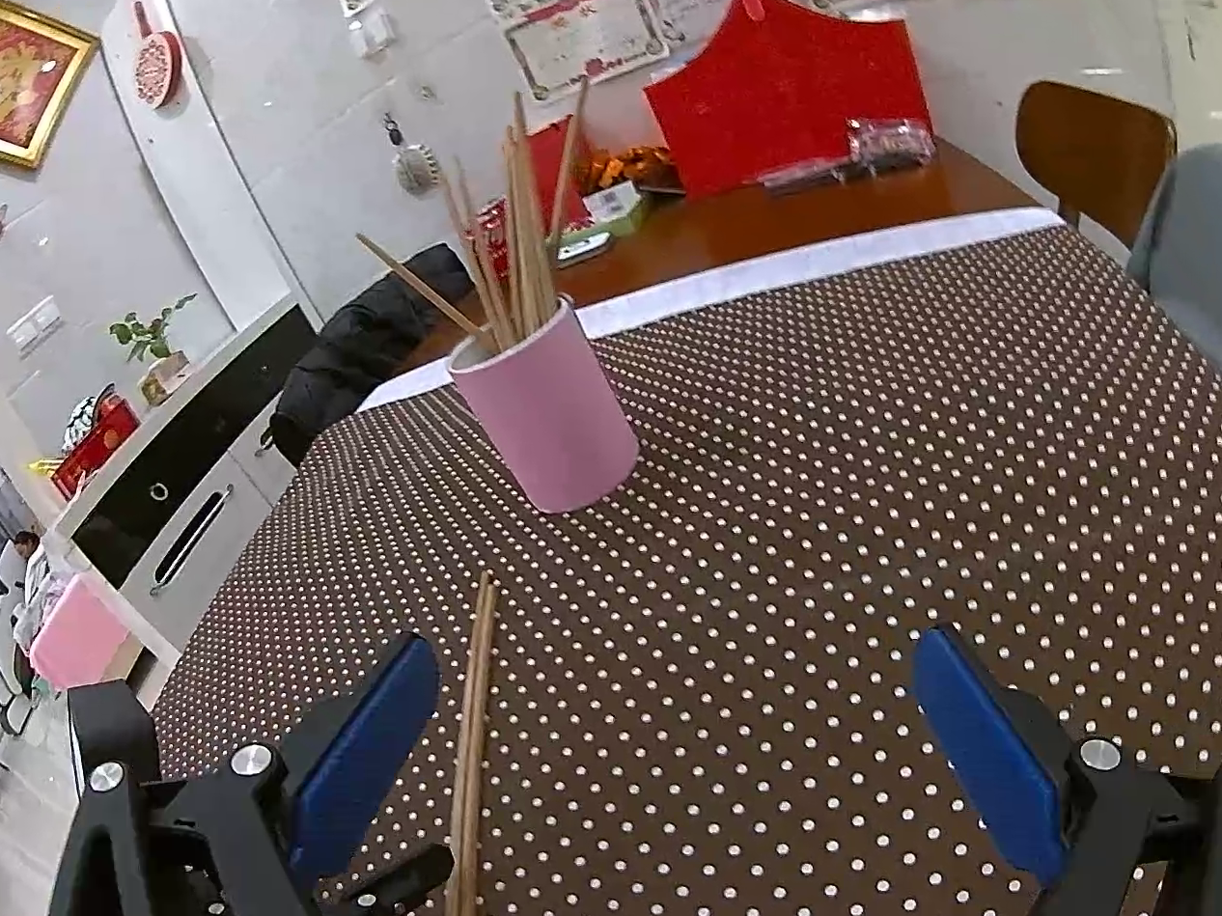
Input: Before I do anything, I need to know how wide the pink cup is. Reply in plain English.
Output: The true width of the pink cup is 7.7 cm.
